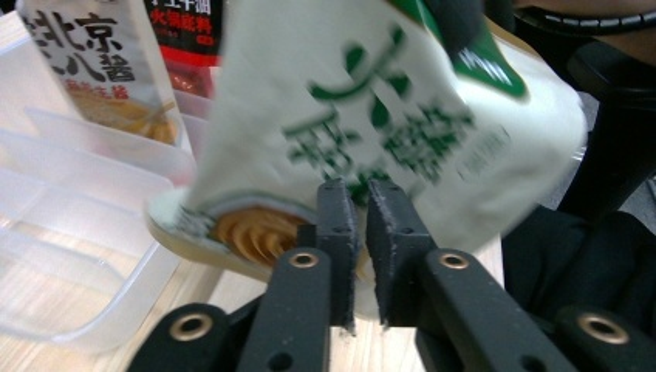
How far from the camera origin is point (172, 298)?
8.33 inches

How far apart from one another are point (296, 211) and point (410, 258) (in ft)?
0.167

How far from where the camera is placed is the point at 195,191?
127 millimetres

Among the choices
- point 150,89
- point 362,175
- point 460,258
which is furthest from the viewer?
point 150,89

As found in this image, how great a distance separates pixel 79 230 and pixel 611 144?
1.688ft

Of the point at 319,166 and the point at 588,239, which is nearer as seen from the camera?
the point at 319,166

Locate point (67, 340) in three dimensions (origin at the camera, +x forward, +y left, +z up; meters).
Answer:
(0.145, 0.114, -0.067)

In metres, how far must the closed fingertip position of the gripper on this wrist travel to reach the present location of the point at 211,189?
0.056

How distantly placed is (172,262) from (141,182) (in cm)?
5.4

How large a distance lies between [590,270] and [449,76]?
0.979 ft

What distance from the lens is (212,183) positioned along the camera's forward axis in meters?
0.126

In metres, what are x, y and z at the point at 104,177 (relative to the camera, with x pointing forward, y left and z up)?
(0.206, 0.138, 0.005)

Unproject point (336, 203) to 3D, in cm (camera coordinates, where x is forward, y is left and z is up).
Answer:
(9.0, -0.2, -0.5)

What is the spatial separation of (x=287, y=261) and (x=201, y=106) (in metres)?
0.196

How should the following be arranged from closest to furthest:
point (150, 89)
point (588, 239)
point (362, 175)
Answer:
point (362, 175), point (150, 89), point (588, 239)

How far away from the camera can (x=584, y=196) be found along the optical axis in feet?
1.397

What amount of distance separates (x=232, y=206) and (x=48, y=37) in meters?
0.144

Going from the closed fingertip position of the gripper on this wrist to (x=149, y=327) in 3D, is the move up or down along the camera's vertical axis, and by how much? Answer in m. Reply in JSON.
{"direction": "down", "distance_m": 0.078}

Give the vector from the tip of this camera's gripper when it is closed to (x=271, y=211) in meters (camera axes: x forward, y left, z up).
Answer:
(0.010, 0.030, -0.002)

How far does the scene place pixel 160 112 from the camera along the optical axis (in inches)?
7.93

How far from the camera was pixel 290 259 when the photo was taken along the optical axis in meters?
0.070

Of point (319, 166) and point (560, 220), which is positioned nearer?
point (319, 166)

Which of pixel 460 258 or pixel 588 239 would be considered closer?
pixel 460 258

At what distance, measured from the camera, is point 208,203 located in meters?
0.132

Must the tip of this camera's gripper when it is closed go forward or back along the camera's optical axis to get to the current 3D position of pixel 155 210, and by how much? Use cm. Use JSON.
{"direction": "forward", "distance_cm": 3.0}

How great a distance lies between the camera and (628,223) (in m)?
0.339

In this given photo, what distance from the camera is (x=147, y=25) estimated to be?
17.2 centimetres
